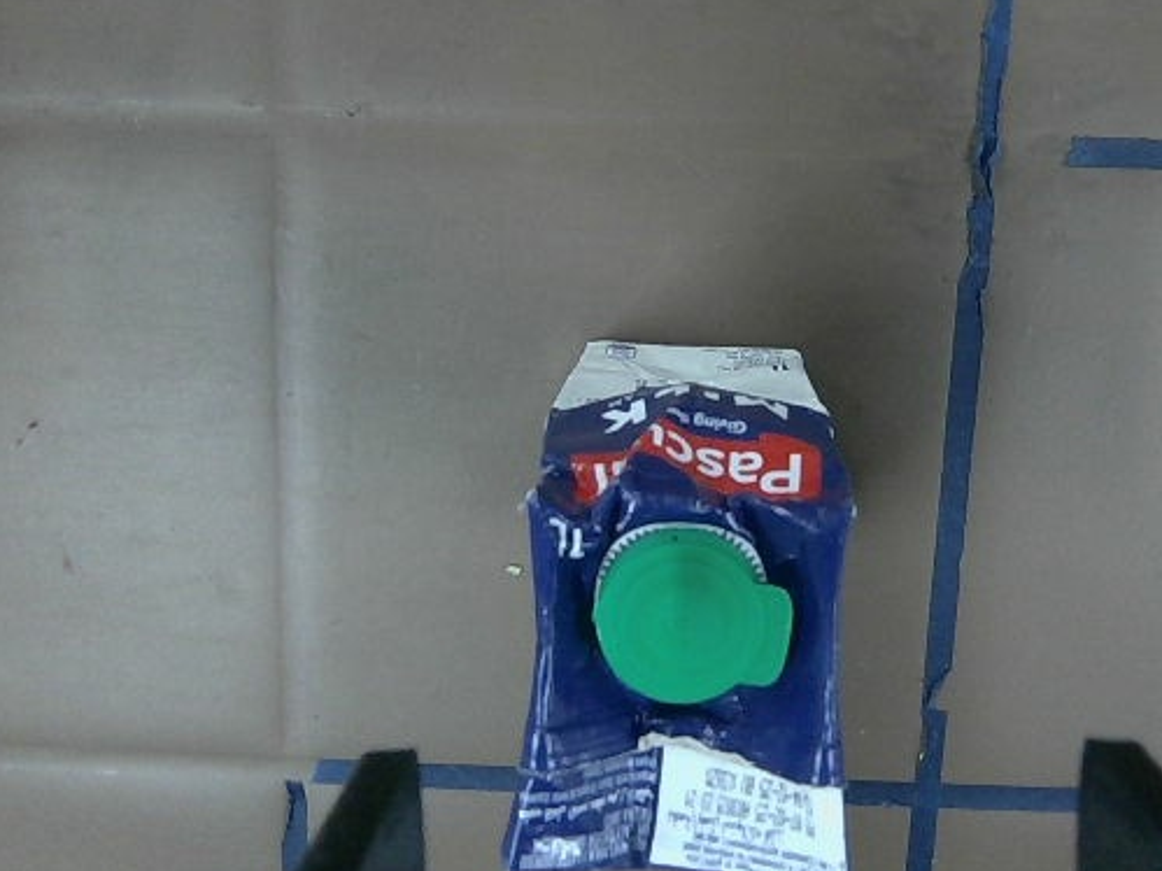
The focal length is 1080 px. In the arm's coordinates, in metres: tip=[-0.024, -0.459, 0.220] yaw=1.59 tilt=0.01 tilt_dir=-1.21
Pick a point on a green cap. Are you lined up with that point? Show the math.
Green cap: at (692, 622)
Where the gripper would land: (733, 685)
Gap right in the picture ≈ -0.007 m
Gap up in the picture ≈ 0.011 m
Picture right, in the arm's axes = (cos(yaw), sin(yaw)) = (cos(1.59), sin(1.59)) = (-0.019, 1.000)
Picture up, in the arm's axes = (-sin(yaw), cos(yaw)) = (-1.000, -0.019)
Move = gap right · picture right + gap up · picture up = -0.007 · (-0.019, 1.000) + 0.011 · (-1.000, -0.019) = (-0.011, -0.007) m
Goal = tip + move = (-0.024, -0.459) + (-0.011, -0.007) = (-0.035, -0.466) m
Distance to move = √((-0.011)² + (-0.007)²) = 0.013 m
Lined up (within 0.02 m)? 0.013 < 0.02, so yes
